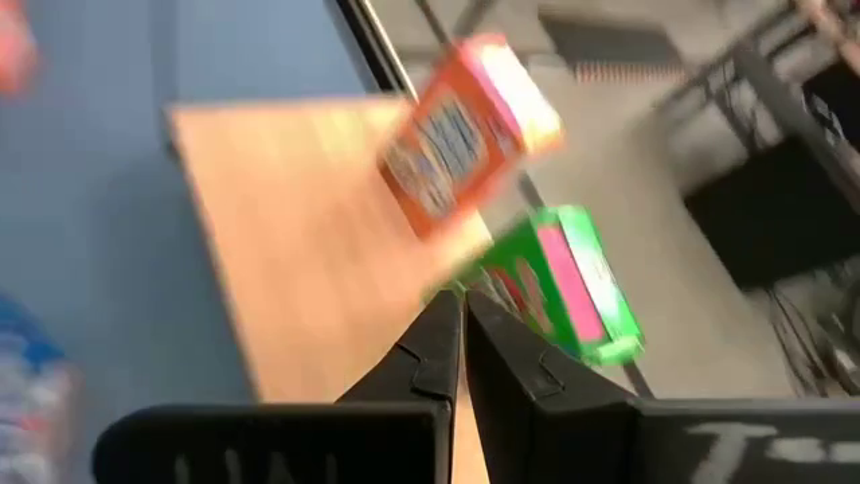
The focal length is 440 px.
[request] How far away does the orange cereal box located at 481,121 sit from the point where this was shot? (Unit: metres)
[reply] 0.239 metres.
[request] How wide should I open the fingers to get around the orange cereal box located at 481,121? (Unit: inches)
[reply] 2.8 inches.
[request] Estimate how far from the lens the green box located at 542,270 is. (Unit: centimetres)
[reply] 19.6 centimetres.
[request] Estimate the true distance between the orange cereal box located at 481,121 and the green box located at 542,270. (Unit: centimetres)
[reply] 9.3 centimetres.
